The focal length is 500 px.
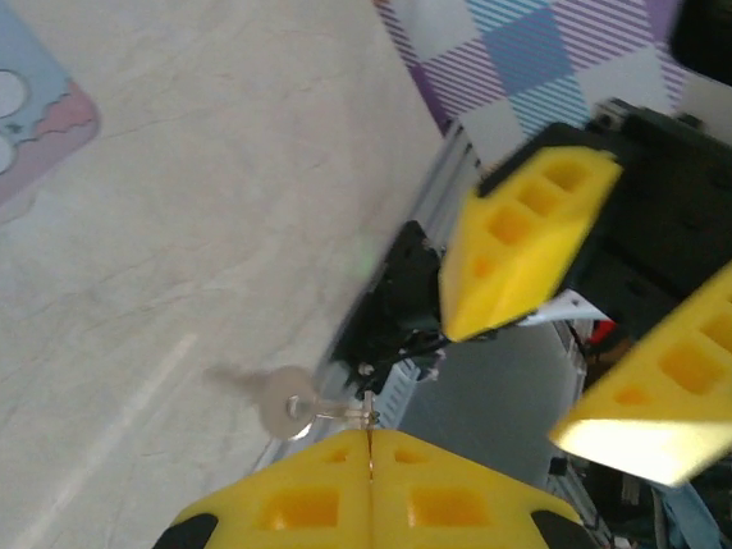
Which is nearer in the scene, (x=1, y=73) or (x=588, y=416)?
(x=588, y=416)

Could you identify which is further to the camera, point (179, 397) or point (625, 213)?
point (179, 397)

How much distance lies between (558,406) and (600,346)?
0.592ft

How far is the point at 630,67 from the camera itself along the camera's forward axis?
573 mm

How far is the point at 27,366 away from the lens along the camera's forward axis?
27.6cm

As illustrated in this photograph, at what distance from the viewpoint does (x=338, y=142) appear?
0.500 m

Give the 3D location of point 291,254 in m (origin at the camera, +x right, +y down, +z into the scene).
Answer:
(-0.065, -0.018, 0.436)

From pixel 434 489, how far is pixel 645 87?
2.138 ft

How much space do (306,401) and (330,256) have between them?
0.445ft

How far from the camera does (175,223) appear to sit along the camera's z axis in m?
0.355

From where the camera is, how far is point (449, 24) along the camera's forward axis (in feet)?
2.040

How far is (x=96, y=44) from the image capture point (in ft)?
1.067

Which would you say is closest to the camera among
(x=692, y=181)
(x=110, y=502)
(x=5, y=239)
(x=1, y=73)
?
(x=692, y=181)

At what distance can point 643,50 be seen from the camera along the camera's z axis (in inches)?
21.86

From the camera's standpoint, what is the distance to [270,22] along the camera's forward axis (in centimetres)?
44.9

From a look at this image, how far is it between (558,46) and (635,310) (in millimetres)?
524

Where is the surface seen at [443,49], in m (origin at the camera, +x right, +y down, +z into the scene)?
(0.101, -0.293, 0.646)

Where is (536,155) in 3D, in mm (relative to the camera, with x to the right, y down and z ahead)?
(48, -34, 141)

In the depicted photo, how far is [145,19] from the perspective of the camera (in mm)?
354

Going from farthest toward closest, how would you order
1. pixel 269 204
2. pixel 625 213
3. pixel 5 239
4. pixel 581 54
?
1. pixel 581 54
2. pixel 269 204
3. pixel 5 239
4. pixel 625 213

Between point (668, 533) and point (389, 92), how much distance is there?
79.59 inches

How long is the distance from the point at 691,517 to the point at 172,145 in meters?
2.233

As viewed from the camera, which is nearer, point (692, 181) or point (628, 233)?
point (692, 181)
